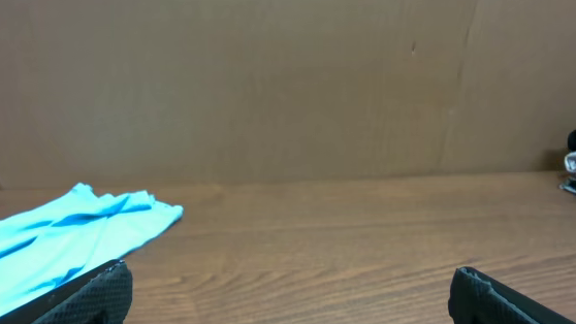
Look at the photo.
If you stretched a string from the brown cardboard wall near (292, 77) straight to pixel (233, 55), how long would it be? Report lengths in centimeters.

10.1

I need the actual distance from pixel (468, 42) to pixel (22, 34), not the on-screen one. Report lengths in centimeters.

70.1

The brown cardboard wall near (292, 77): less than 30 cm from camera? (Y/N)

N

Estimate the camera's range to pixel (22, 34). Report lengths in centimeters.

48.4

